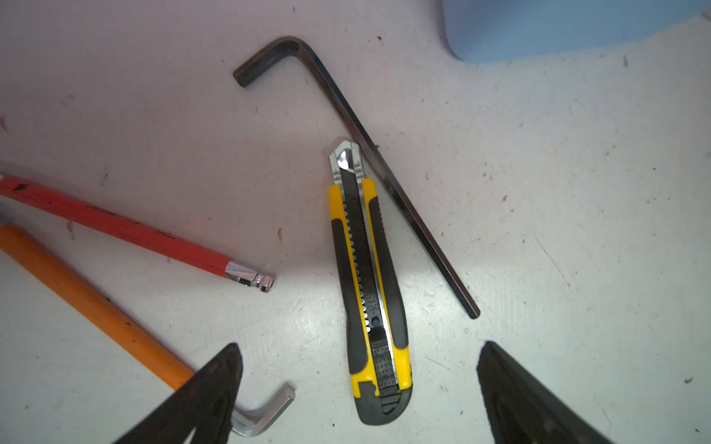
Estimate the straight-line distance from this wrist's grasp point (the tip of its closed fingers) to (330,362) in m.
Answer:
0.08

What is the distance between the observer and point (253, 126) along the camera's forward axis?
14.9cm

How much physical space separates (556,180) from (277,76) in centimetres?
18.8

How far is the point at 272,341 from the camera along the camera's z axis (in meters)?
0.16

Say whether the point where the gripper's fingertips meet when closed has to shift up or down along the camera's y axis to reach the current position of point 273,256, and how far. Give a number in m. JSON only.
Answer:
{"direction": "up", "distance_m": 0.028}

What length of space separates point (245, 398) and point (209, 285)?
75 millimetres

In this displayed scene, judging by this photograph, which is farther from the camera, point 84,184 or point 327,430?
point 327,430

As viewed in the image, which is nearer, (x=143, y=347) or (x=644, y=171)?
(x=143, y=347)

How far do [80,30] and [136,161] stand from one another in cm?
7.1

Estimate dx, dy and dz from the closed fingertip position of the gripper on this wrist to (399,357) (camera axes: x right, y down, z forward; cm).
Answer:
(2.6, 2.8, 5.6)

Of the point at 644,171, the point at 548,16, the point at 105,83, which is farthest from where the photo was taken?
the point at 644,171

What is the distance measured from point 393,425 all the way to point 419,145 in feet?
0.58

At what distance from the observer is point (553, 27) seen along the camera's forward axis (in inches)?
4.67

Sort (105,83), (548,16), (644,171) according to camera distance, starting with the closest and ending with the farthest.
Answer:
(548,16)
(105,83)
(644,171)

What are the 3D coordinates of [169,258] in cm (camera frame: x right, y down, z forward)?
(-11.6, 2.3, 15.3)

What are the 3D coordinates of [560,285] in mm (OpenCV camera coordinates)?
(140, 44, 172)

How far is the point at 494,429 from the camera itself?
0.08m

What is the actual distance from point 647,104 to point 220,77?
27.4cm

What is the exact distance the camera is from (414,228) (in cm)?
15.8

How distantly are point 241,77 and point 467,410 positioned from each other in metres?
0.25

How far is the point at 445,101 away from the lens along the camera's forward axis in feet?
0.51

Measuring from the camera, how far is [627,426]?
18.6 cm

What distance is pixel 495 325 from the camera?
171 millimetres

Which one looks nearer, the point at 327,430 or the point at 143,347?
the point at 143,347

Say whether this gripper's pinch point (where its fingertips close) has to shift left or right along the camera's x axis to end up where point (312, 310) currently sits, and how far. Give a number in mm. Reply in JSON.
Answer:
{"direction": "left", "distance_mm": 29}

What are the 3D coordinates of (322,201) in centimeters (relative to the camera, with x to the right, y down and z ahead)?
(-2.2, -1.0, 15.5)

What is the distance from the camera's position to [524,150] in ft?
0.53
